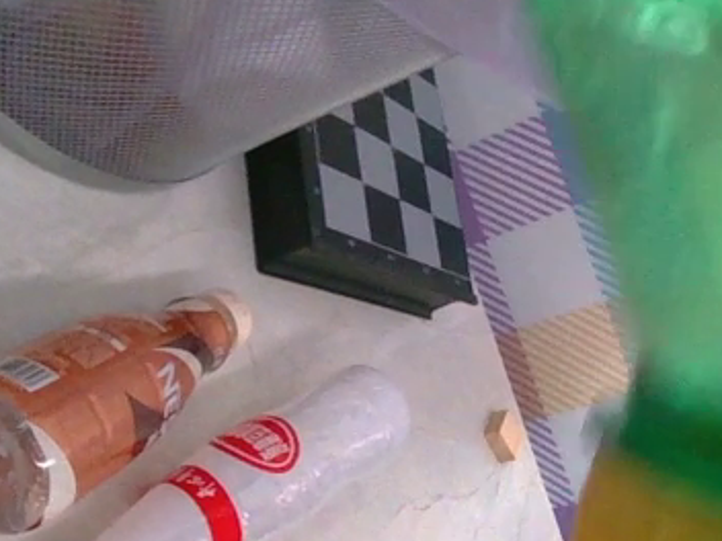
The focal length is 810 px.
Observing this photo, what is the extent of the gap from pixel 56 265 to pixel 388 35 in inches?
7.00

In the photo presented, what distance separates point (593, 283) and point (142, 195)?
435 mm

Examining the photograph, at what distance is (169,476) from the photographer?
13.40 inches

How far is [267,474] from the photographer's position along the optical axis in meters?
0.34

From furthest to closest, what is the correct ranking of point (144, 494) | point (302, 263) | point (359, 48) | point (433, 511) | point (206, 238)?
point (433, 511) → point (302, 263) → point (206, 238) → point (144, 494) → point (359, 48)

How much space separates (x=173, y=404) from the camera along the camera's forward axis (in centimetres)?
31.6

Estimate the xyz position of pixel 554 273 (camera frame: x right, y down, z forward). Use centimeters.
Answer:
(17.6, 0.3, 72.6)

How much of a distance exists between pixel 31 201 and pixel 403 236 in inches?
9.34

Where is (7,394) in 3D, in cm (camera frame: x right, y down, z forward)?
(-11.1, 3.9, 25.5)

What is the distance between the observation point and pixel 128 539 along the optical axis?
0.31m

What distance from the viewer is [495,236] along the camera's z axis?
2.473 ft

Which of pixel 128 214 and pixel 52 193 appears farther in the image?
pixel 128 214

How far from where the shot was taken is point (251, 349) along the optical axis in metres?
0.44

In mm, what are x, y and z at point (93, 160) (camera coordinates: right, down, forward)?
(-117, -47, 364)

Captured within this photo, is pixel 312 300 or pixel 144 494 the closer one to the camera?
pixel 144 494

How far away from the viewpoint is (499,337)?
76.1 centimetres

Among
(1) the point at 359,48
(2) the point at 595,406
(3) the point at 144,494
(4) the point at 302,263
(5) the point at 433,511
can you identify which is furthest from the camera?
(2) the point at 595,406

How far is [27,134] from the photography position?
1.153 feet

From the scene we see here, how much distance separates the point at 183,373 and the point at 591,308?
1.562ft

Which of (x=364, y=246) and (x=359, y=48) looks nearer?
(x=359, y=48)

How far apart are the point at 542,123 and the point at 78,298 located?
47.8cm

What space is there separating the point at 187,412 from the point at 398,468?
0.17 meters

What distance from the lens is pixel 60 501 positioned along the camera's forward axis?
261 mm
